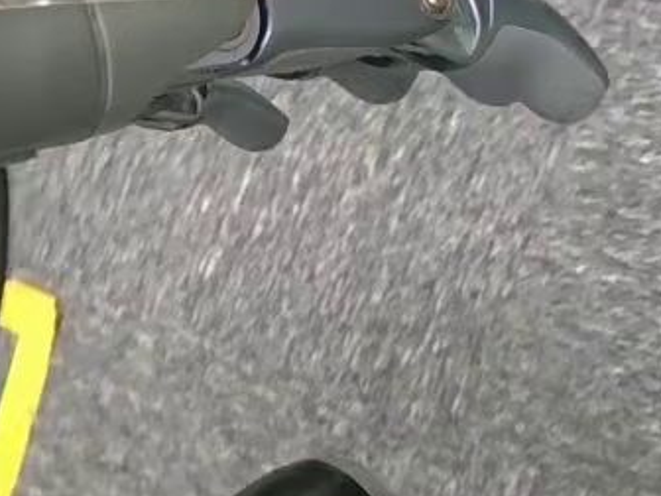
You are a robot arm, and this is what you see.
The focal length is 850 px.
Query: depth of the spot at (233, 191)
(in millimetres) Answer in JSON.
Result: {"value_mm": 768}
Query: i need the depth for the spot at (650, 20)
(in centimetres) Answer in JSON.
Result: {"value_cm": 66.5}
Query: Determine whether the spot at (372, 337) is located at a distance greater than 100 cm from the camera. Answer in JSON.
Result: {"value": false}
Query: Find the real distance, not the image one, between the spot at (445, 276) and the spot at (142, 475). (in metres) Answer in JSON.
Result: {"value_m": 0.319}
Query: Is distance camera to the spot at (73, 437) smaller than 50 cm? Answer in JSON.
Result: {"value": false}
